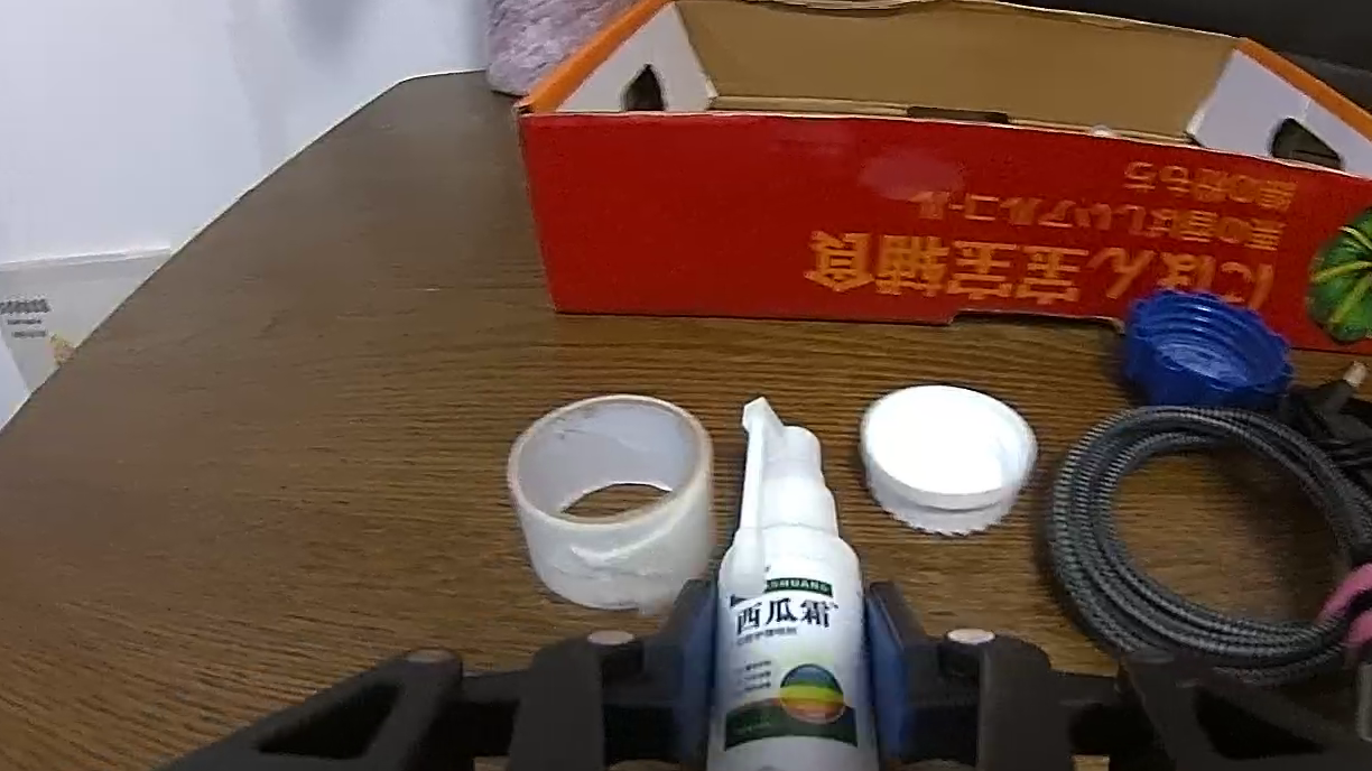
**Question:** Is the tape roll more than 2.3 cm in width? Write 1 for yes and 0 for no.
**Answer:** 1

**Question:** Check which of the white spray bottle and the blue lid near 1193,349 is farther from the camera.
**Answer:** blue lid

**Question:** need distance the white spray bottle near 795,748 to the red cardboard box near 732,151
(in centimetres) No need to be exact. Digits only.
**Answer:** 17

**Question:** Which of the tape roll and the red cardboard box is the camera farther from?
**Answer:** red cardboard box

